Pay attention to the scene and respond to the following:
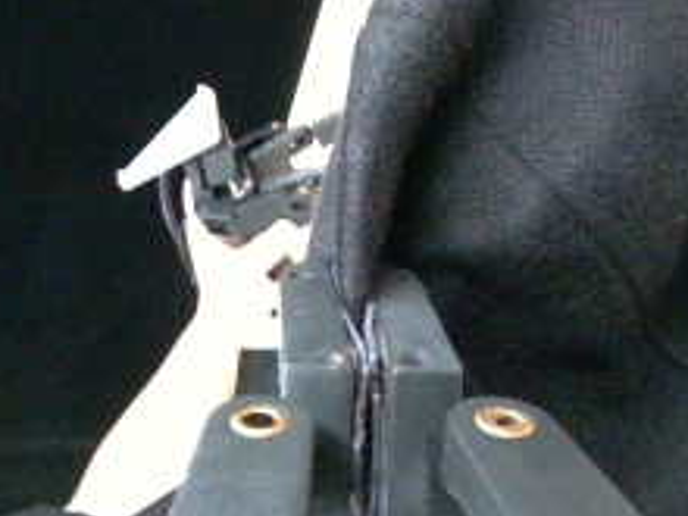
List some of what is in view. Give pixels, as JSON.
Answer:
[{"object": "cloth", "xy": [686, 145]}]

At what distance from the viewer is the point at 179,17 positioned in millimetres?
1185

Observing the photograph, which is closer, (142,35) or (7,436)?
(142,35)

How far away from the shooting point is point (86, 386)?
4.440ft

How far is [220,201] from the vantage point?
462mm

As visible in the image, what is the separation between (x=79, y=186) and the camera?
1.20 metres

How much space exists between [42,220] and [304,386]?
4.033ft

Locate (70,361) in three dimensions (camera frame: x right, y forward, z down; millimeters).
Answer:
(-550, 1315, 207)

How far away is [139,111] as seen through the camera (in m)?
1.21

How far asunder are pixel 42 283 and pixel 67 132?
288 mm

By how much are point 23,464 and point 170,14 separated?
3.094 feet

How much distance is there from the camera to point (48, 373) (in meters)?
1.30

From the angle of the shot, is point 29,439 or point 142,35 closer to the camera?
point 142,35

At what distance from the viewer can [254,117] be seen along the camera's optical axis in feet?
4.34

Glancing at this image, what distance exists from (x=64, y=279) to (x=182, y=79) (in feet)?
1.43

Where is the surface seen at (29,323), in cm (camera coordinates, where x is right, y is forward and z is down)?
(-60.0, 124.4, 12.5)

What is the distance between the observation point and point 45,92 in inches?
43.75
